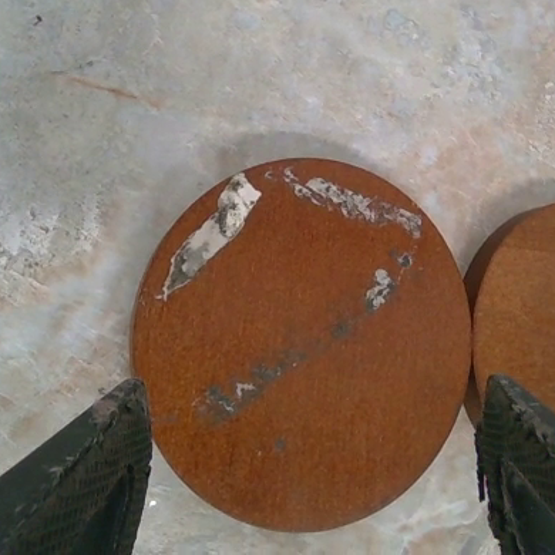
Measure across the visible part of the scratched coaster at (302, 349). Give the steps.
Actual size ≈ 10.9 cm
Edges: (246, 170), (360, 519)
Apparent size = √((360 - 246)² + (519 - 170)²) = 367 px
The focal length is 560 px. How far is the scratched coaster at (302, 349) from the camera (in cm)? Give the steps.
Depth = focal length · actual size / apparent size = 560 · 10.9 / 367 = 16.6 cm
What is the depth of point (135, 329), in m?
0.149
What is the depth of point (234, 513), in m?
0.151
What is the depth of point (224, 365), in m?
0.156
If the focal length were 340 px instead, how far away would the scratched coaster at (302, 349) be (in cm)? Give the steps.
Depth = focal length · actual size / apparent size = 340 · 10.9 / 367 = 10.1 cm
